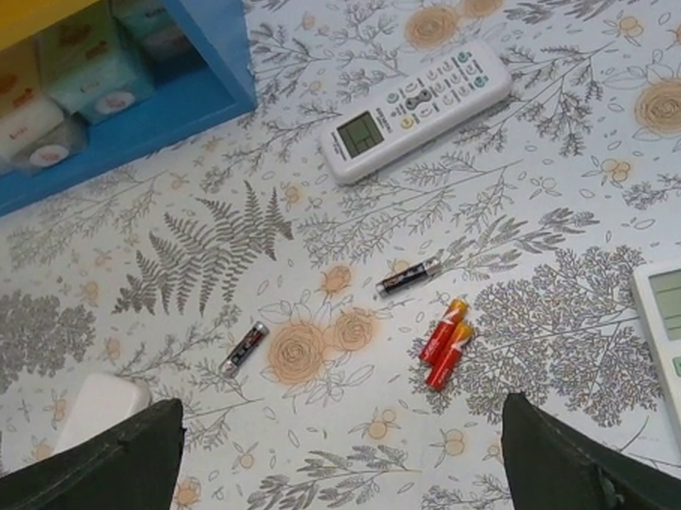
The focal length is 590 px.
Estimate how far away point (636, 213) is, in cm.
34.5
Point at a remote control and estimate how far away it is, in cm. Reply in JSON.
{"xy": [464, 81], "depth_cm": 38.6}
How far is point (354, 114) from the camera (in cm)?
40.9
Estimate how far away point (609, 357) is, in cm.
32.6
